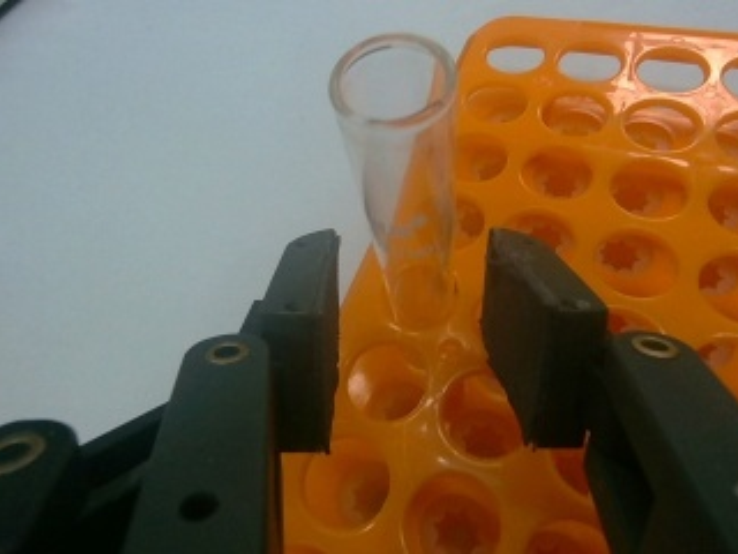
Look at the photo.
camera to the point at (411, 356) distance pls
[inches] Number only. 4.6
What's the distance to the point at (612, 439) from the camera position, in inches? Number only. 2.8
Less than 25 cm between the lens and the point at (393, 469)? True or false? True.
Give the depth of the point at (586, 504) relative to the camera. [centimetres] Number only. 9.4
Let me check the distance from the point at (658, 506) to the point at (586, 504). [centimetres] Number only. 4.3
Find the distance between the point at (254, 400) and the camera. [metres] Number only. 0.063
